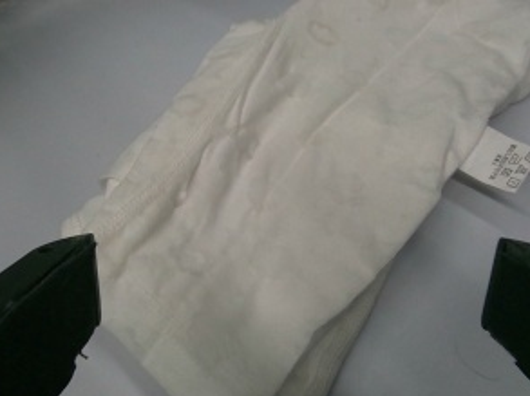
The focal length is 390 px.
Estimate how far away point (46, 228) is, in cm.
20.3
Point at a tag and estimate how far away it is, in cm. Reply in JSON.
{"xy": [507, 161], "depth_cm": 15.4}
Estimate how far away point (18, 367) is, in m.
0.062
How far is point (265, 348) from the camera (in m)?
0.132
